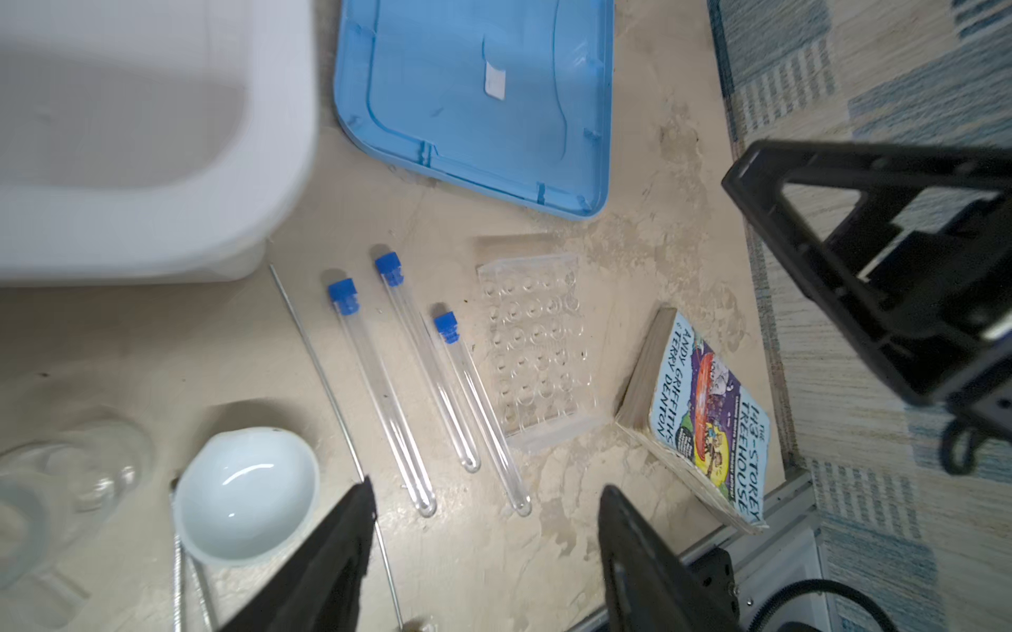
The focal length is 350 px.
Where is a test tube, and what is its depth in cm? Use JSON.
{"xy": [342, 293], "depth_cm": 23.1}
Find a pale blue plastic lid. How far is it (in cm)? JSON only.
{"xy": [525, 146], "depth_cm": 31.3}
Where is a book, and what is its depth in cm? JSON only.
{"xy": [690, 411], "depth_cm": 34.5}
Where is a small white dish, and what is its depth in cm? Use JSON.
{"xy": [247, 490], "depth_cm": 19.6}
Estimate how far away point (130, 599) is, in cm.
18.1
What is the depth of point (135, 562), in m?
0.183
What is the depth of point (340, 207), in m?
0.245
